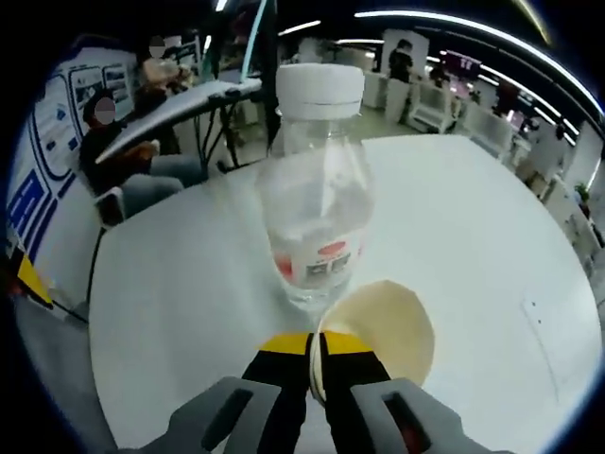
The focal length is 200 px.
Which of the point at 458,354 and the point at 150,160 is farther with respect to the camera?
the point at 150,160

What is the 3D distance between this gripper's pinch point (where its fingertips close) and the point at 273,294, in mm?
76

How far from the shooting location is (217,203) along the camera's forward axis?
0.272 m

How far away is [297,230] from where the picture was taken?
0.084m

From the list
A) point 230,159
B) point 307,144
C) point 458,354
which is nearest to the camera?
point 307,144

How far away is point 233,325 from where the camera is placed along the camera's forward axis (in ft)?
0.540

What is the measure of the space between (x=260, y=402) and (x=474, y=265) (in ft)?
0.942

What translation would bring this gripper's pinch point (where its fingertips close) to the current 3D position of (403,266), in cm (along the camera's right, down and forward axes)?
(9.1, -2.2, 8.1)

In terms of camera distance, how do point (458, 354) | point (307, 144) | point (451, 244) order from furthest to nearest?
point (451, 244), point (458, 354), point (307, 144)

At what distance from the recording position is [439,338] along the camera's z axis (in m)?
0.153

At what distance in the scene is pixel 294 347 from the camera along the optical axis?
0.281ft

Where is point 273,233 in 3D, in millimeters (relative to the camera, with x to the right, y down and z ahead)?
(-18, -2, 94)

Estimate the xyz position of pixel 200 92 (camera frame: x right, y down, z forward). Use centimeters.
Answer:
(-19.5, -25.4, 24.4)

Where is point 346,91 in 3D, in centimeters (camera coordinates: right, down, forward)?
(1.1, -4.8, 5.3)

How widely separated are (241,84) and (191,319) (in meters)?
0.289

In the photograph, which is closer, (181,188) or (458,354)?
(458,354)

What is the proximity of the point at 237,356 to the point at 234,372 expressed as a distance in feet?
0.052

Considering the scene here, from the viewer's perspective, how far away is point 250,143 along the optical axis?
1811 millimetres

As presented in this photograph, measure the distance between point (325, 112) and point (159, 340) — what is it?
0.238 metres

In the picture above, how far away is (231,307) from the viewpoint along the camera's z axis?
176 millimetres

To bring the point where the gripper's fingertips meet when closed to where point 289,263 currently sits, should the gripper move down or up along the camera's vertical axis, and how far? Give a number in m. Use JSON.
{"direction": "up", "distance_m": 0.042}

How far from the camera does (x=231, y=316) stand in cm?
17.0

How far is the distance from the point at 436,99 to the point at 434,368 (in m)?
2.756

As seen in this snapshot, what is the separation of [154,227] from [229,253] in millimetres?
158

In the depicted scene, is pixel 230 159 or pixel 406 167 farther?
pixel 230 159

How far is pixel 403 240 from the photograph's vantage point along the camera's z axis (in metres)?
0.232

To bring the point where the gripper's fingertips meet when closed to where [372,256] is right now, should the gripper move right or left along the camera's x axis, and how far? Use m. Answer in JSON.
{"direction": "right", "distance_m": 0.057}
